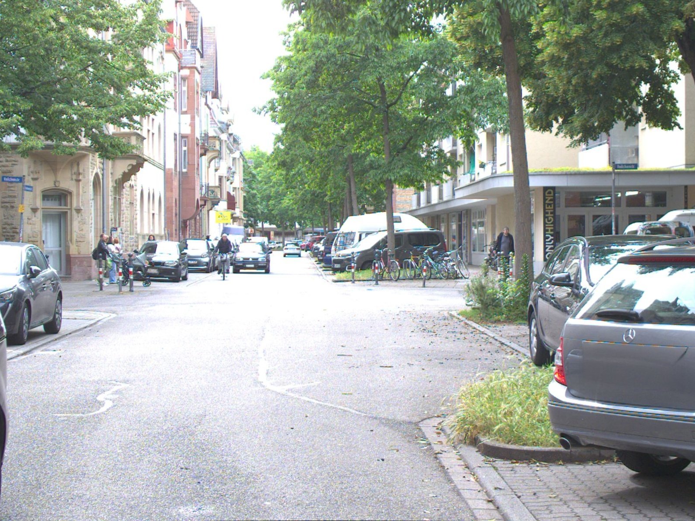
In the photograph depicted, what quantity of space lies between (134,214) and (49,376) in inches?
1675

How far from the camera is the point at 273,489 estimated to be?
886cm

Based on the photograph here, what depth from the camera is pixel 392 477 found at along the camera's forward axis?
9.30 metres

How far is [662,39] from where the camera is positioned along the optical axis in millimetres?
33498

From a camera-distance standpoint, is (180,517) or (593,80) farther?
(593,80)

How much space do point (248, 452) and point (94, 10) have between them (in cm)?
3172

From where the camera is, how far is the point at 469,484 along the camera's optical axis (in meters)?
9.11

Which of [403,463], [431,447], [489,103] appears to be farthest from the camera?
[489,103]

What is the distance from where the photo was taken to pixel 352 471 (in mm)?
9461

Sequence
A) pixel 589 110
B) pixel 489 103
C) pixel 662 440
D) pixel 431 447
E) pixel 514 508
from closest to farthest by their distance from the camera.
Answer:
pixel 662 440
pixel 514 508
pixel 431 447
pixel 589 110
pixel 489 103

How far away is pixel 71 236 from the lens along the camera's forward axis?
5117cm

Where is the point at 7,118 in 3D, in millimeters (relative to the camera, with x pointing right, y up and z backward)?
(-8650, 3592, -37695)

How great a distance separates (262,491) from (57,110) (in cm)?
3457

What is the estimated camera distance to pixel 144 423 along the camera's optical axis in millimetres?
12073

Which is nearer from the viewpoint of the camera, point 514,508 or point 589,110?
point 514,508

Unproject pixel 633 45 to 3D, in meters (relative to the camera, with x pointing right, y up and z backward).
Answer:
(6.42, 4.79, -33.57)

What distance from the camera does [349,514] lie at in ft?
26.5

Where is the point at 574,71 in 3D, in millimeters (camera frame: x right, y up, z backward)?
(5271, 4367, -34680)

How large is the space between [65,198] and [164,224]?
2170 centimetres

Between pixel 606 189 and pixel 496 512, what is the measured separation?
41.6 meters

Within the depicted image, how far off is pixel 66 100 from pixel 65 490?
107 feet

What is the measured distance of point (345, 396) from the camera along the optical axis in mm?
13831

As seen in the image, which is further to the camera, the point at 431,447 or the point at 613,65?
the point at 613,65
